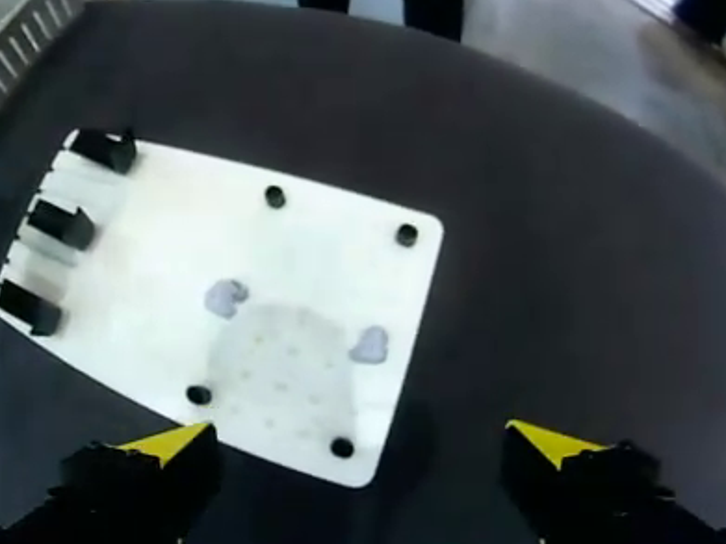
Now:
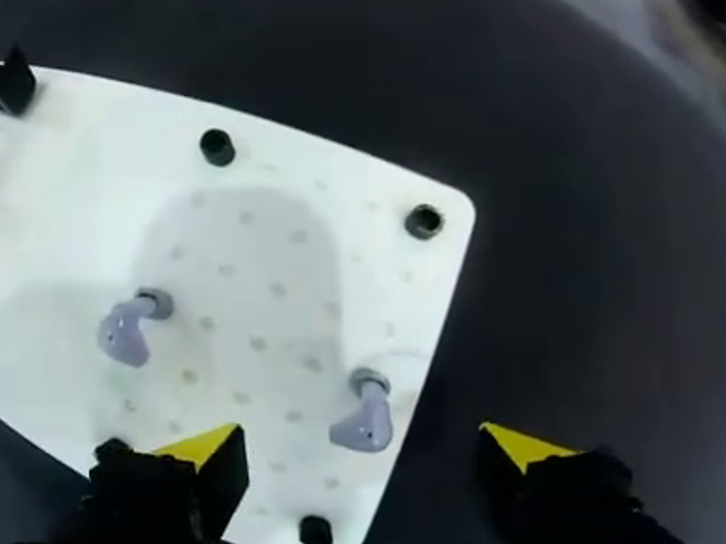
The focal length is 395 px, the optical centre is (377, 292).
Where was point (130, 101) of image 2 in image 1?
[209, 168]
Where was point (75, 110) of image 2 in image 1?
[168, 172]
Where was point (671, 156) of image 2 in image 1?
[609, 174]
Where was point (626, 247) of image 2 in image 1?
[568, 246]
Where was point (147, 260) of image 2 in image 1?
[227, 271]
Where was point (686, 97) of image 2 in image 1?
[626, 124]
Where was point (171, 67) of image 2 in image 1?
[235, 146]
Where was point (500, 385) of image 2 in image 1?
[471, 346]
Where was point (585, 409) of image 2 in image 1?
[546, 367]
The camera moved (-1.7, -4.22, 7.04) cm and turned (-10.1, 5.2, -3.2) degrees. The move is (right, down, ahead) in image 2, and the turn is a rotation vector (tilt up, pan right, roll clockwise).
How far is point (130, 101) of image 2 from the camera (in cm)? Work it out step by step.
In image 1: (209, 168)
Lens distortion: too large to triangulate
Estimated depth ≈ 12.6 cm
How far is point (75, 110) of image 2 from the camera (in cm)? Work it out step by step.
In image 1: (168, 172)
Lens distortion: too large to triangulate
Estimated depth ≈ 12.1 cm
